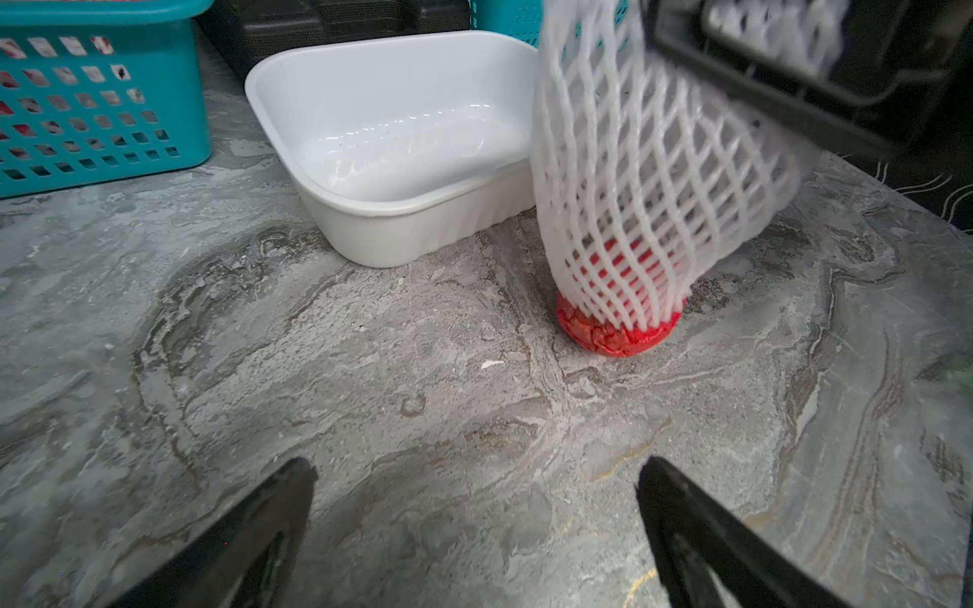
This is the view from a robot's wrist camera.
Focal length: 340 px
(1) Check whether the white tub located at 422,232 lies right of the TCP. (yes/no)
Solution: No
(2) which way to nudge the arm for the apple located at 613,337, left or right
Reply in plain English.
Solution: The apple located at 613,337 lies to the gripper's right.
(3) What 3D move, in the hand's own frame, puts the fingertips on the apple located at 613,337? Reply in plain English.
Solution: Measured from the fingertips in the gripper's own frame, the apple located at 613,337 lies 0.076 m right, 0.022 m down and 0.097 m forward.
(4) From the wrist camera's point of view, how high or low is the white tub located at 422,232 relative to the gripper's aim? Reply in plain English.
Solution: Relative to where the jaws point in the wrist view, the white tub located at 422,232 is 0.024 m up.
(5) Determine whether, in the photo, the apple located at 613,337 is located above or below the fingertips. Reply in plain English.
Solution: The apple located at 613,337 appears above the fingertips in the photo.
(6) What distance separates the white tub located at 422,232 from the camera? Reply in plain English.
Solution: From the lens, the white tub located at 422,232 is about 0.203 m away.
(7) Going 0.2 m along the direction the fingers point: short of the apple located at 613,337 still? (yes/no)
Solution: No
